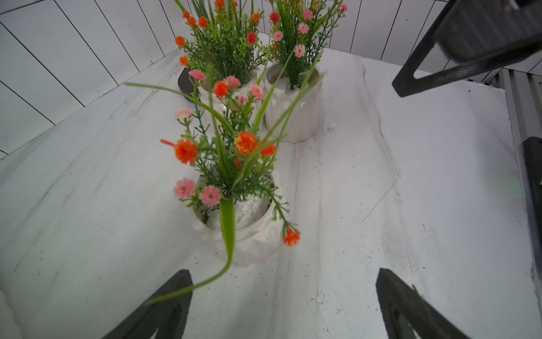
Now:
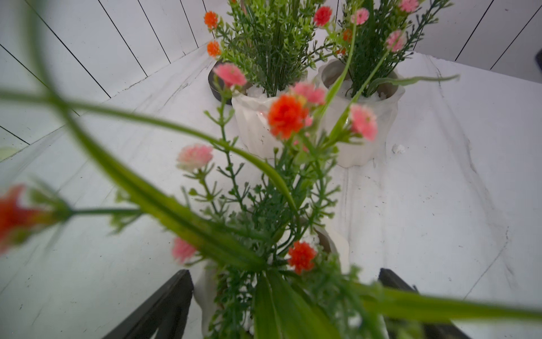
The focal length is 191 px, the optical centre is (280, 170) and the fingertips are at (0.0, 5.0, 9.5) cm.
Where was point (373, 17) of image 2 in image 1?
[287, 36]
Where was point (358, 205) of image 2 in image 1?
[303, 167]
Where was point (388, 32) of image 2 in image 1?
[296, 44]
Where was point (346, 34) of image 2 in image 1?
[274, 46]
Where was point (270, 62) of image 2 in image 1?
[226, 67]
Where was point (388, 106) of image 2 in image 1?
[313, 92]
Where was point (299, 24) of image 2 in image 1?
[240, 42]
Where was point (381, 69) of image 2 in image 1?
[306, 68]
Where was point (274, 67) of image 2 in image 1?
[230, 70]
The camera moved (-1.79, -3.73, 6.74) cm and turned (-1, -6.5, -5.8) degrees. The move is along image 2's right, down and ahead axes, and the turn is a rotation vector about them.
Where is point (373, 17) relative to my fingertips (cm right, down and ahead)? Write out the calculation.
Match in image 1: (287, 36)
Lens distortion: small
Without the rotation = (287, 36) rotated by (1, 6.5, 5.8) degrees = (323, 31)
Shift in x = 323 − 373 = -50 px
Pixels from centre = 323 − 280 = 43 px
Depth = (focal length × move right − pixels from centre × move ahead) / shift = (191 × (-1.79) − 43 × 6.74) / (-50) = (-341.89 − 289.82) / (-50) = -631.71 / (-50) = 12.6 cm
Right of the camera ≈ 6.2 cm
Down from the camera ≈ -9.5 cm
From the fingertips = (right, down, depth) − fingertips = (6.2, -9.5, 12.6) − (0.0, 5.0, 9.5) = (6.2, -14.5, 3.1) cm
Is that point where the fingertips would close? no
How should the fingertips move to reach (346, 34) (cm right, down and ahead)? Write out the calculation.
Match in image 1: (274, 46)
Lens distortion: small
Without the rotation = (274, 46) rotated by (1, 6.5, 5.8) degrees = (309, 41)
Shift in x = 309 − 346 = -37 px
Pixels from centre = 309 − 280 = 29 px
Depth = (focal length × move right − pixels from centre × move ahead) / shift = (191 × (-1.79) − 29 × 6.74) / (-37) = (-341.89 − 195.46) / (-37) = -537.35 / (-37) = 14.5 cm
Right of the camera ≈ 5.0 cm
Down from the camera ≈ -9.7 cm
From the fingertips = (right, down, depth) − fingertips = (5.0, -9.7, 14.5) − (0.0, 5.0, 9.5) = (5.0, -14.7, 5.0) cm
Is that point where the fingertips would close? no
